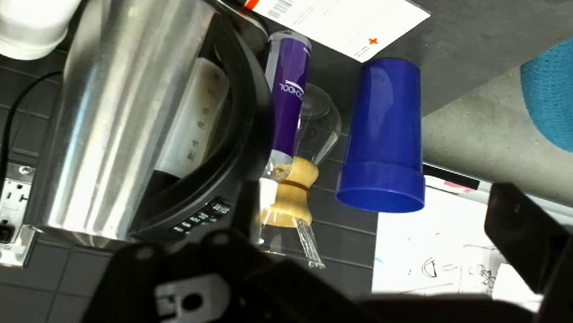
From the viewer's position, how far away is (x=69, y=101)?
34.6 centimetres

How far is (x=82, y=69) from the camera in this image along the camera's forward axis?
35.0 cm

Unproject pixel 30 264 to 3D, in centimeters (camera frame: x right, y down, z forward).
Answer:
(-27.9, 11.2, 46.5)

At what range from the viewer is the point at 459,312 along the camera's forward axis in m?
0.089

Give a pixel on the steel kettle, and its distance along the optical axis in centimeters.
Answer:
(106, 101), 33.6 centimeters

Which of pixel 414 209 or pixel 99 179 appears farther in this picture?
pixel 414 209

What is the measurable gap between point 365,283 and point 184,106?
0.370 m

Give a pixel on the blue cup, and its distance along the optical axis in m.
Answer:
(382, 134), 0.401 m

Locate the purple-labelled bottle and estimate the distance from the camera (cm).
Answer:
(291, 88), 39.7 cm

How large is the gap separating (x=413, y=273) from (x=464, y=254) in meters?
0.124

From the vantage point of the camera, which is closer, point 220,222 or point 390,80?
point 220,222

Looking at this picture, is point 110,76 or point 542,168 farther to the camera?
point 542,168

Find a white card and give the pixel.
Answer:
[340,4]

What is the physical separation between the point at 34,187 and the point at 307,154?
287mm

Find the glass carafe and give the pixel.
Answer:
(295, 188)

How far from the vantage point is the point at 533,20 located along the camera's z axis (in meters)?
0.350

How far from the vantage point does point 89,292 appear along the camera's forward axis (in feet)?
1.572

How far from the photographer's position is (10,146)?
480 mm

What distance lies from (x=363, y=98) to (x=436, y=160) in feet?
1.639

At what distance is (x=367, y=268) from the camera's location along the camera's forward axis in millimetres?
581

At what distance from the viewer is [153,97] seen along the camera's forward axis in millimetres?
338

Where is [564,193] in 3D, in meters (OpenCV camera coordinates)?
(0.666, 0.076, 0.976)
